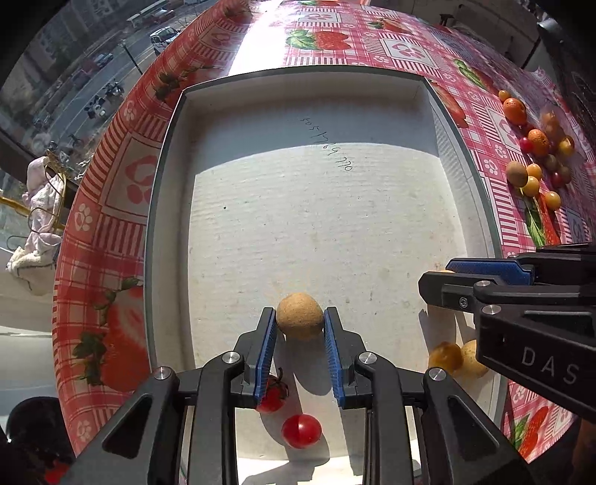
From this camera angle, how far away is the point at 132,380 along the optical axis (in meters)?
0.117

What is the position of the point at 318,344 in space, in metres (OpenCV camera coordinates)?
(0.011, 0.052, 0.126)

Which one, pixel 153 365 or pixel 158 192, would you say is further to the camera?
pixel 158 192

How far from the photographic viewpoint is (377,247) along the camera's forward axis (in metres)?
0.136

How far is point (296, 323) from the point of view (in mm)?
109

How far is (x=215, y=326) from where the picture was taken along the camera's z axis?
131 millimetres

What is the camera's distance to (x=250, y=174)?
0.150 meters

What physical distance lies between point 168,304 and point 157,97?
185 mm

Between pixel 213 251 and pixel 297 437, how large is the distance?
0.406 feet

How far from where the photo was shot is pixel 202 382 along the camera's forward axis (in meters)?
0.063

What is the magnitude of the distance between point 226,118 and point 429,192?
0.569 ft

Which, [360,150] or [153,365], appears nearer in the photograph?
[153,365]

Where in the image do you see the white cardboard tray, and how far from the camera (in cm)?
[317, 209], 14.3 cm

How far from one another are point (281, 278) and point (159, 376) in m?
0.088

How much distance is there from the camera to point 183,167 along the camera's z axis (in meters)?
0.148

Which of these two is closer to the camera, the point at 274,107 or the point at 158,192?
the point at 158,192

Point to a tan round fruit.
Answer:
(300, 315)

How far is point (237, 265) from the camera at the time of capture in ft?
0.453

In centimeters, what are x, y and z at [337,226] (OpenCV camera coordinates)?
(2.3, -1.8, 14.0)
